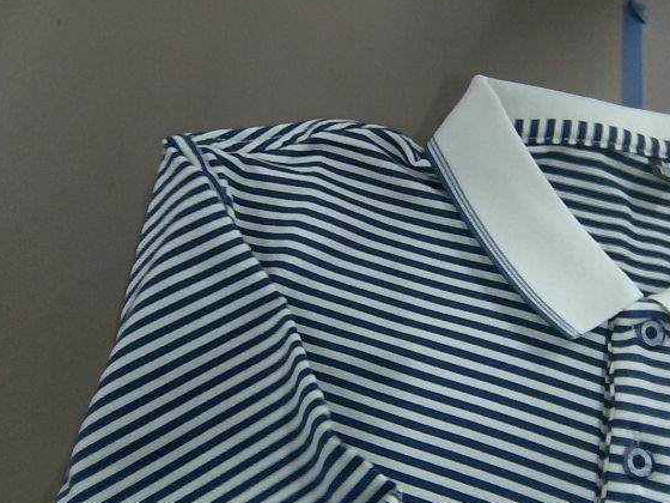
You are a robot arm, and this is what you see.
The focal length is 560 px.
the surface at (101, 135) camera depth: 10 inches.
range to the surface at (190, 138): 9 inches.
the surface at (547, 464) depth from viewpoint: 8 inches.
the surface at (394, 264) depth estimate: 9 inches.
